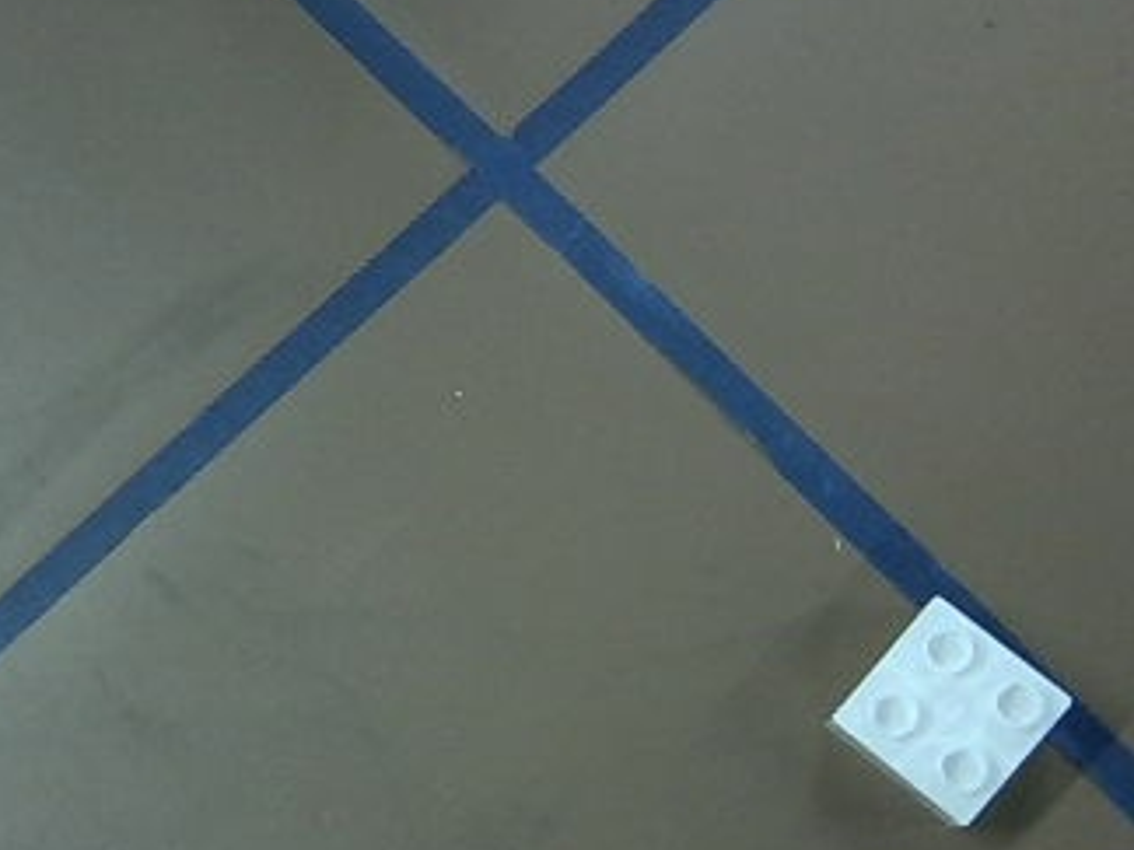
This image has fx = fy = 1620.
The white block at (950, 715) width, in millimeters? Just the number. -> 31
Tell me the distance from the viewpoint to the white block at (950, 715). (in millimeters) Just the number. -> 306
